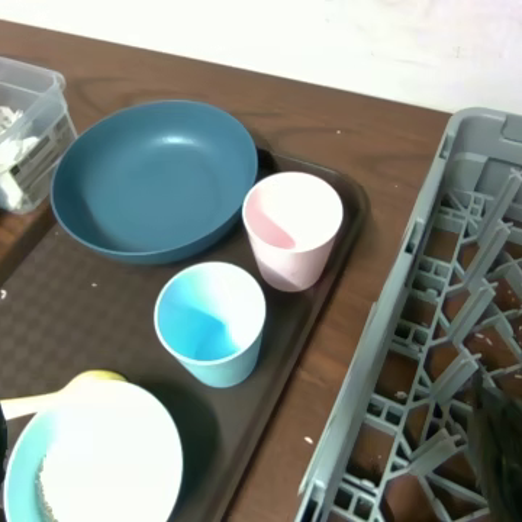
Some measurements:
the brown tray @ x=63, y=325 offset left or right of the fingertips: Left 0.15 m
the brown tray axial distance ahead of gripper: 0.29 m
depth of the cup @ x=210, y=309: 0.37 m
the cup @ x=210, y=309 lateral side vs the fingertips: Left
